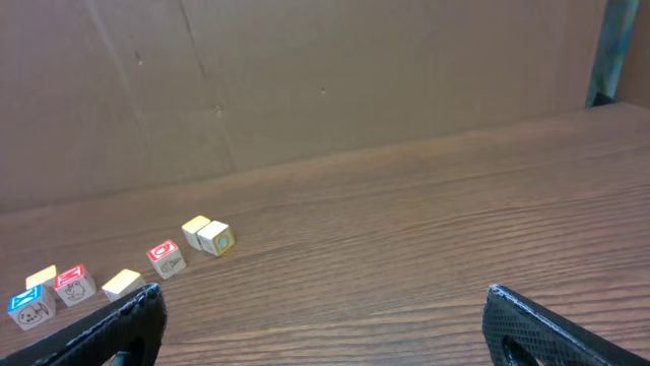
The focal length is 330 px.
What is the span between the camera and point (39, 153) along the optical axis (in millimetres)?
622

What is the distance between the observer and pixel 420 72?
1.875ft

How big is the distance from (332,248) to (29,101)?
60.2 centimetres

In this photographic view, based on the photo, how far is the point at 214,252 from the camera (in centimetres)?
41.3

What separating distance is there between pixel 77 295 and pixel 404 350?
37.2 cm

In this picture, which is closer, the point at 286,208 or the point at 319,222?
the point at 319,222

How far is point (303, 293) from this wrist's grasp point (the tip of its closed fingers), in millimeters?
256

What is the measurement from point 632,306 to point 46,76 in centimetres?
82.5

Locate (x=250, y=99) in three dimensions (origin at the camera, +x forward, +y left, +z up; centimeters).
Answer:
(58.2, 12.7, 14.6)

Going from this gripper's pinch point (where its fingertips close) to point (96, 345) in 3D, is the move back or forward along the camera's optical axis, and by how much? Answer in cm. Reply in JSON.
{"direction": "back", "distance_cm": 2.7}

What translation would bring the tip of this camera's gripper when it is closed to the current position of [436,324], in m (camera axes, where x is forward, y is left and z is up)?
(0.183, -0.097, -0.086)

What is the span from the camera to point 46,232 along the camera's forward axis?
562 mm

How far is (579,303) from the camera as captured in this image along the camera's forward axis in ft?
0.888

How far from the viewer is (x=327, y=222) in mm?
437

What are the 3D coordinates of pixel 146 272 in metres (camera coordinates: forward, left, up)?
(0.414, 0.222, -0.115)

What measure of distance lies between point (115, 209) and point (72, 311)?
0.251 m

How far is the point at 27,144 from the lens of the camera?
0.614 metres

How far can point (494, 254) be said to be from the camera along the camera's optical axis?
13.16 inches

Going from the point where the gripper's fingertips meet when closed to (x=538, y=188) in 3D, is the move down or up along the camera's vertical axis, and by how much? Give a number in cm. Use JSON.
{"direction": "up", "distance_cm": 2.6}

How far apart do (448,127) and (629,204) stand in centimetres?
30.4

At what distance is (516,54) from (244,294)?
1.901 ft

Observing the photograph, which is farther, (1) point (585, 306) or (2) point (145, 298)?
(1) point (585, 306)

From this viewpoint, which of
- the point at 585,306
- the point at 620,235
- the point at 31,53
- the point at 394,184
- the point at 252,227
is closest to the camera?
the point at 585,306

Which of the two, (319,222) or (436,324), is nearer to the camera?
(436,324)

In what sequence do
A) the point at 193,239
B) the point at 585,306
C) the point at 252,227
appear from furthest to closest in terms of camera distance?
the point at 252,227 > the point at 193,239 > the point at 585,306

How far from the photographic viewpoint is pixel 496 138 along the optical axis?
564 mm

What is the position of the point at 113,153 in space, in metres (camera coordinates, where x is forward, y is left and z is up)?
(0.621, 0.397, 0.054)
